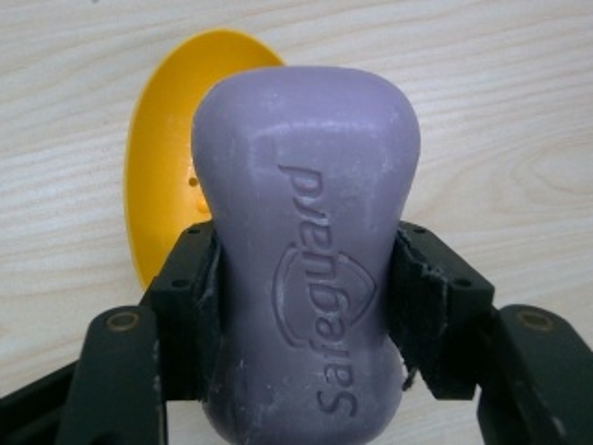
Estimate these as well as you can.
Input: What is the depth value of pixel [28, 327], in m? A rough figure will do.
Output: 0.18 metres
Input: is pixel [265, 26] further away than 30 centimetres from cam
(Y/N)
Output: N
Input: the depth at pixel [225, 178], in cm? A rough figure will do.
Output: 8 centimetres
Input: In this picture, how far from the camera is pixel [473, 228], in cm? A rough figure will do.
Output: 23 centimetres
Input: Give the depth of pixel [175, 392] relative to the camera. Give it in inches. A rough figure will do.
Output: 3 inches
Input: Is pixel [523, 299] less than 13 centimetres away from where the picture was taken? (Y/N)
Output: N
